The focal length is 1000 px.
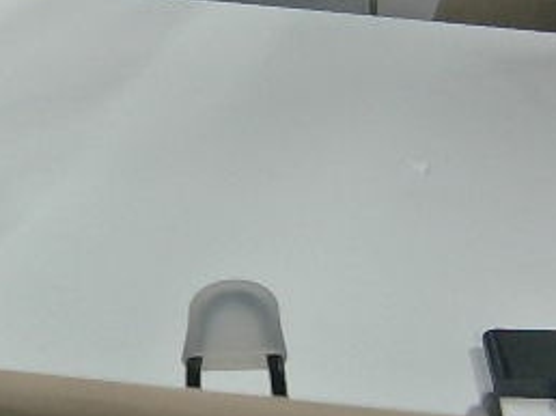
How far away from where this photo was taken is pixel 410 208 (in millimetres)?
729

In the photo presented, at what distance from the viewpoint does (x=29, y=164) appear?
0.782 meters

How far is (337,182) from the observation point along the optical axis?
2.486 ft

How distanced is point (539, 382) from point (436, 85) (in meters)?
0.387

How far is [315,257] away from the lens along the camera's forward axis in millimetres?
678

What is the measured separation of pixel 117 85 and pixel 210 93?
89mm

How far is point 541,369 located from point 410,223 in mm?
172

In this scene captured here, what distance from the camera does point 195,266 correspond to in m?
0.667

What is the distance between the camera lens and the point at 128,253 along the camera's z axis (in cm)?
68.1

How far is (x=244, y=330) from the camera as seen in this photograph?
20.4cm

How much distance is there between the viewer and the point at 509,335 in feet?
1.939

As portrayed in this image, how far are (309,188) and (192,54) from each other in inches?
10.47

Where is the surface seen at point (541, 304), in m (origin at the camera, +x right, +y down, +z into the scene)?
(0.158, 0.060, 0.638)

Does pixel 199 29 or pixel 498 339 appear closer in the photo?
pixel 498 339

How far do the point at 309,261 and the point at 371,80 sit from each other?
0.277 meters

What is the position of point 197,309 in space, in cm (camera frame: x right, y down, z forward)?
(-1.7, 2.1, 20.9)

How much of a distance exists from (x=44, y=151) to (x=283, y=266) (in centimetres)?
25.0

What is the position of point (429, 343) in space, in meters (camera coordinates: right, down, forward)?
(0.088, 0.080, 0.605)

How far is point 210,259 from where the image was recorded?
67.4 centimetres
